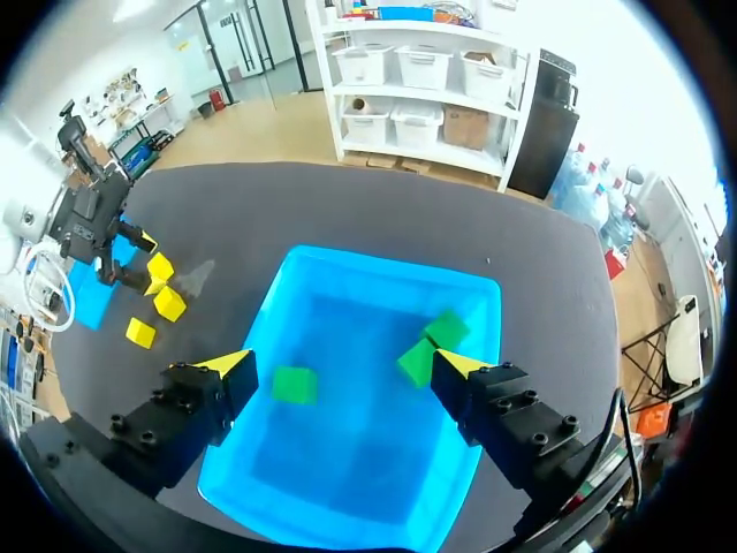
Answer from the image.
<question>How far is the surface at column 357, row 393 from me, looking through this camera?</question>
<answer>The distance between the lens and the surface at column 357, row 393 is 0.19m.</answer>
<question>does the camera sit more than 0.05m from the surface at column 184, row 372</question>
<answer>Yes</answer>
<question>Check whether the distance from the camera to the surface at column 236, row 271 exceeds 0.64m.</question>
<answer>No</answer>
